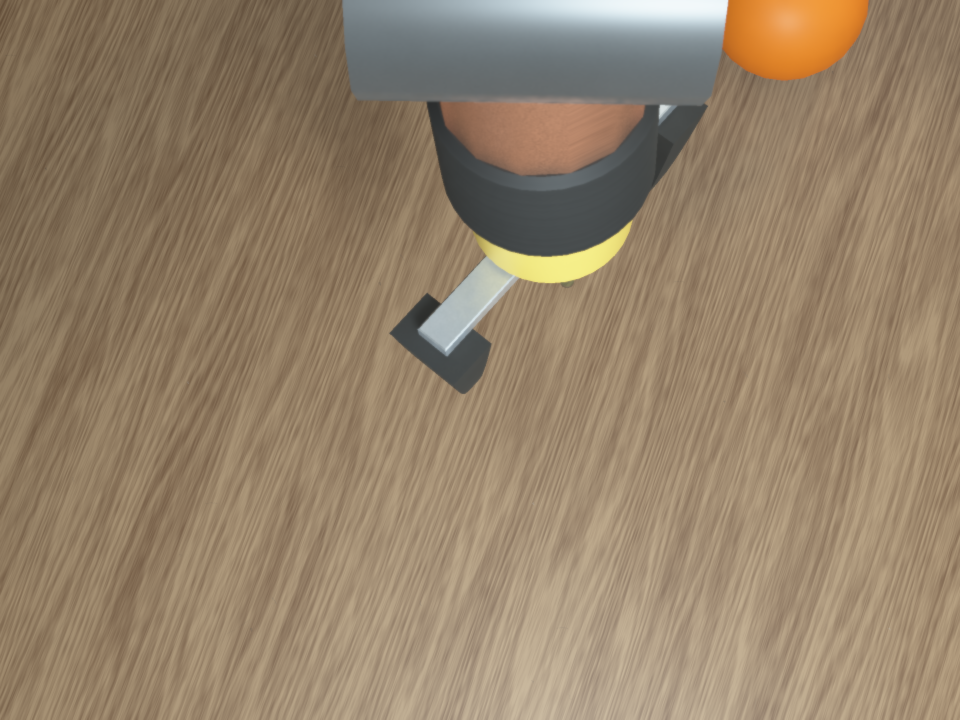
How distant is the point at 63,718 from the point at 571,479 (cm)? Around 26.1 centimetres
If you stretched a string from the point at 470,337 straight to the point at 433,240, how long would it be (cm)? Around 22.9 centimetres
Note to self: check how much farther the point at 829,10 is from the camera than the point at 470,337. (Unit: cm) Around 17.4 centimetres
